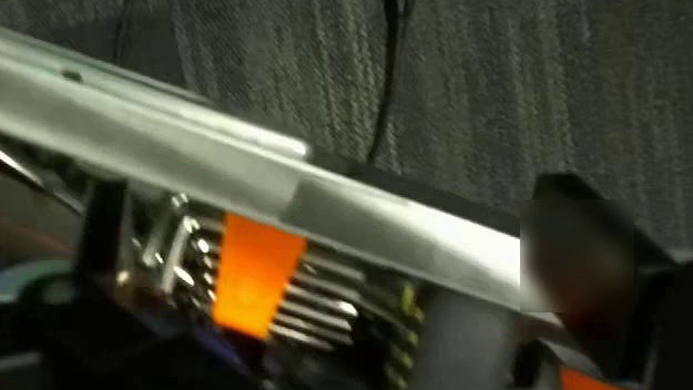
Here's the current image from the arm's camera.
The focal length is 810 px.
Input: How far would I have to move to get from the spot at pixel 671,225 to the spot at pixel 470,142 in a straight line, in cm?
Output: 33.1
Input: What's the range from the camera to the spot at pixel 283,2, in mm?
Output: 1141
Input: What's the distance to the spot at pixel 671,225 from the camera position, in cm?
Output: 131.3
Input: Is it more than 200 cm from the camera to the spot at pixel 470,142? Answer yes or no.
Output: no
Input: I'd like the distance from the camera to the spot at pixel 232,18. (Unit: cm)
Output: 112.8
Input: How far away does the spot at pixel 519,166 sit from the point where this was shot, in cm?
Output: 125.9
